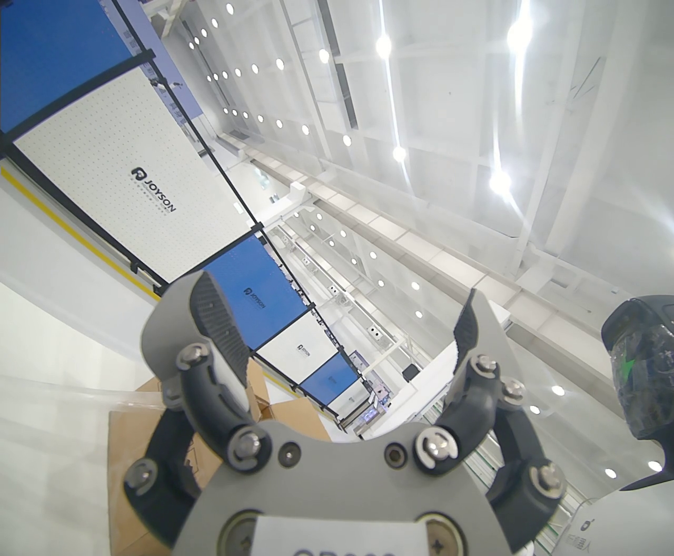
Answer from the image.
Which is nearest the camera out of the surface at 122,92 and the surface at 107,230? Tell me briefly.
The surface at 122,92 is closer.
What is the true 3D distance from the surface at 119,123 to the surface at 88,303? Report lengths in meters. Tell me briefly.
approx 1.23 metres
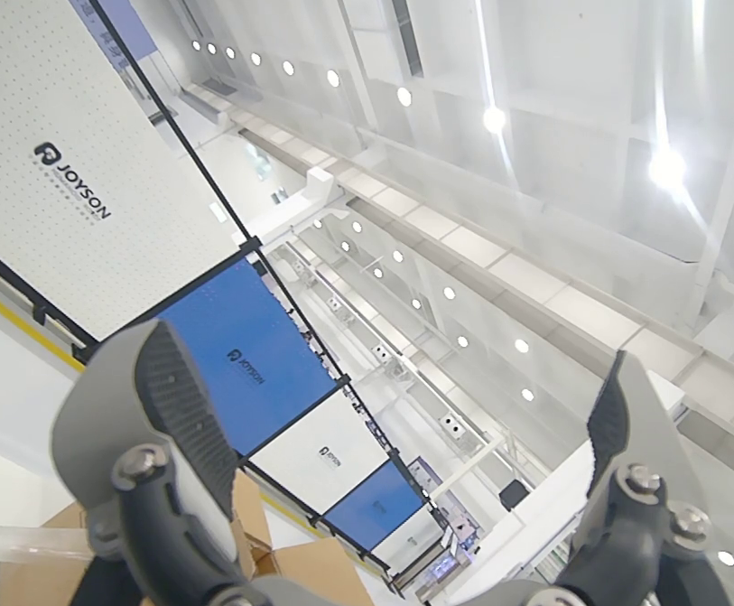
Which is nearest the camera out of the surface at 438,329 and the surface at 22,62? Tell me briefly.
The surface at 22,62 is closer.
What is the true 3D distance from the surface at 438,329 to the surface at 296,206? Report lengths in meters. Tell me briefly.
approx 3.66 metres
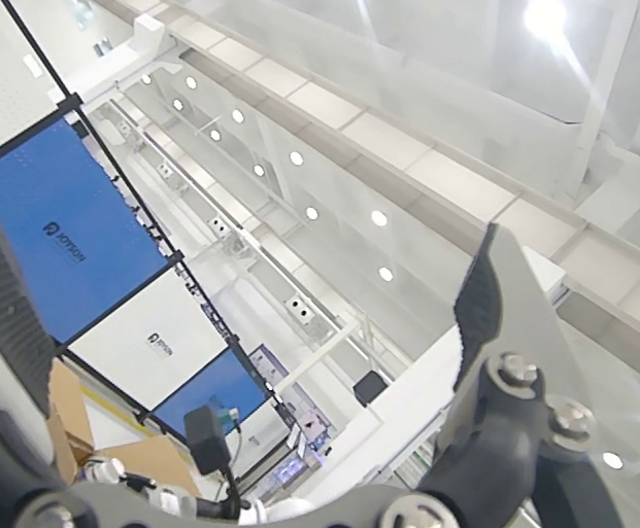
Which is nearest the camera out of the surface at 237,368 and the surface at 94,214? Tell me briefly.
The surface at 94,214 is closer.
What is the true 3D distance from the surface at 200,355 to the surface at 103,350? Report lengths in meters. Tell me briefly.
approx 1.05 metres
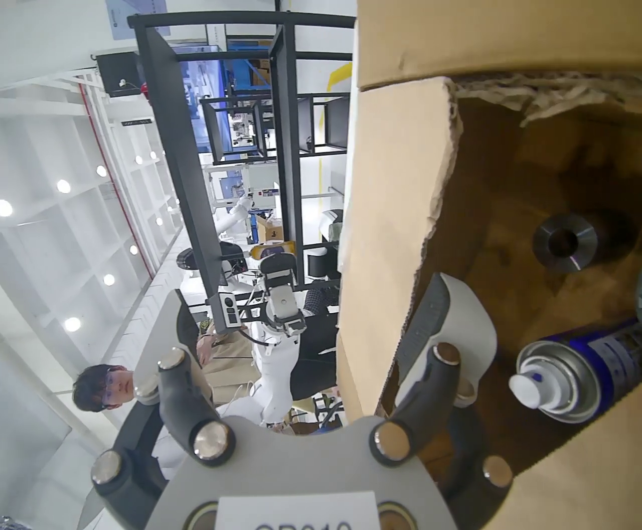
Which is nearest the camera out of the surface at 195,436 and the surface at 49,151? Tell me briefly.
The surface at 195,436 is closer.
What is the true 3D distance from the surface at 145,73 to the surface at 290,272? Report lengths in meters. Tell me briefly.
approx 0.59 metres
